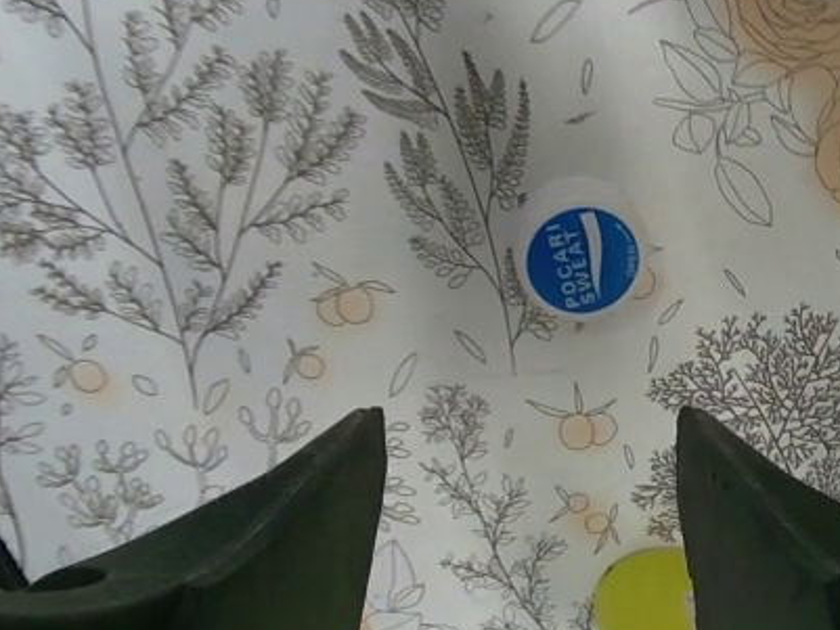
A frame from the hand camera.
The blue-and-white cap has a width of 26 mm.
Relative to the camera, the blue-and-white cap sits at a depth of 179 mm.
